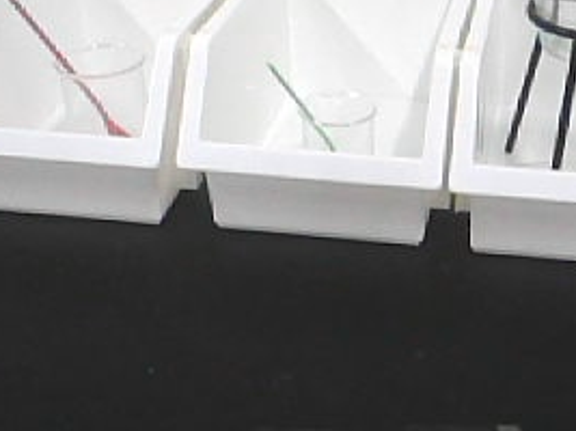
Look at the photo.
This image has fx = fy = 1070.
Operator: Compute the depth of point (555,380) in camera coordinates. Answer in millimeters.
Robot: 509 millimeters
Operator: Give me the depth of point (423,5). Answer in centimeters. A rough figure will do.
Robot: 74 centimeters
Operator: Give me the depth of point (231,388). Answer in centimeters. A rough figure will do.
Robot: 52 centimeters
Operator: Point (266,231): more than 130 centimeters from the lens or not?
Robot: no
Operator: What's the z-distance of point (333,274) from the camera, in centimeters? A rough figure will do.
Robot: 60 centimeters
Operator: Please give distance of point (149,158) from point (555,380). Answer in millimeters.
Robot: 253 millimeters
